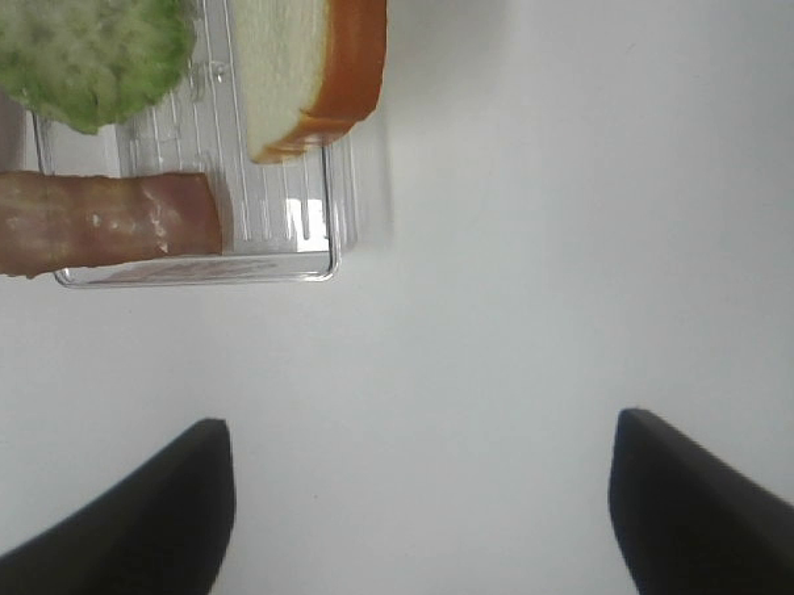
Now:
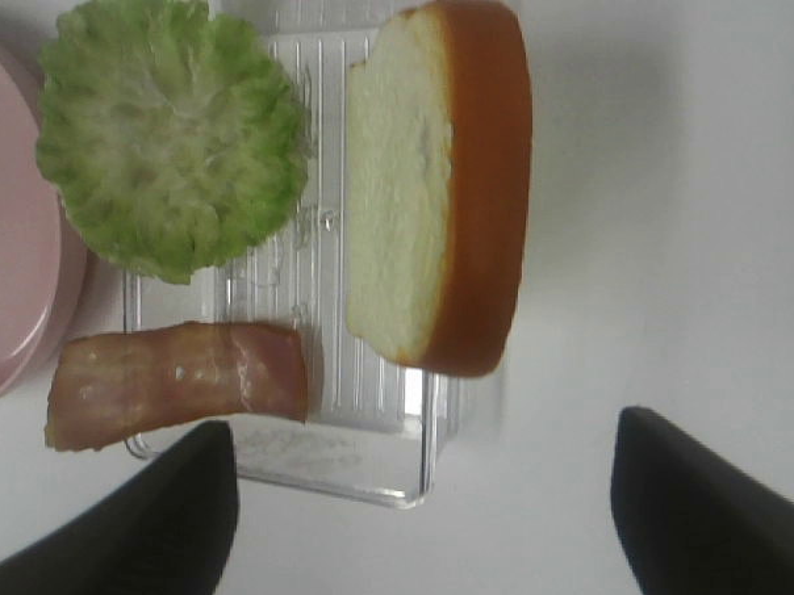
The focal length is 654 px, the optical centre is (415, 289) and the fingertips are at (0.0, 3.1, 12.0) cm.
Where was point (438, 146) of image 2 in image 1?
out of view
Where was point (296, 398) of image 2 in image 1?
[210, 234]
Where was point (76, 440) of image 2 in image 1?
[11, 266]
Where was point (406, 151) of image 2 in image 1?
out of view
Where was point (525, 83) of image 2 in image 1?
out of view
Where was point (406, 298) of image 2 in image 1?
[300, 62]
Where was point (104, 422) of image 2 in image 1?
[33, 253]
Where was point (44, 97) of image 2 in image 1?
out of view
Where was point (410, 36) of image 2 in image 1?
out of view
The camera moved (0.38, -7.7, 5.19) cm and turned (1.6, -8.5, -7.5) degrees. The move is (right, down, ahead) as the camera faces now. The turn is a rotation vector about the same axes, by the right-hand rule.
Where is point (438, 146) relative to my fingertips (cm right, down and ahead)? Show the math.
Same point in image 1: out of view, so can't triangulate
Depth by eye ≈ 16.0 cm
Right of the camera = (x - centre x) * depth / focal length = (438 - 415) * 16.0 / 654 = 0.6 cm
Down from the camera = (y - centre y) * depth / focal length = (146 - 289) * 16.0 / 654 = -3.5 cm
From the fingertips = (right, down, depth) - fingertips = (0.6, -3.5, 16.0) - (0.0, 3.1, 12.0) = (0.6, -6.6, 4.0) cm
Would closing now pinch that exact spot? no
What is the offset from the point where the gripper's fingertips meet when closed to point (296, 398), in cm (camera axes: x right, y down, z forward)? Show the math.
Same point in image 1: (210, 234)
Lens distortion: small
Corrected for the turn = (210, 234) rotated by (-1.6, 8.5, 7.5) degrees = (320, 235)
Shift in y = 235 - 398 = -163 px
Pixels from centre = 235 - 289 = -54 px
Depth = (focal length * move down - pixels from centre * move ahead) / shift = (654 * (-7.7) - (-54) * 5.19) / (-163) = (-5035.8 - (-280.26)) / (-163) = -4755.54 / (-163) = 29.2 cm
Right of the camera = (x - centre x) * depth / focal length = (296 - 415) * 29.2 / 654 = -5.3 cm
Down from the camera = (y - centre y) * depth / focal length = (398 - 289) * 29.2 / 654 = 4.9 cm
From the fingertips = (right, down, depth) - fingertips = (-5.3, 4.9, 29.2) - (0.0, 3.1, 12.0) = (-5.3, 1.8, 17.2) cm
Would closing now pinch that exact spot? no
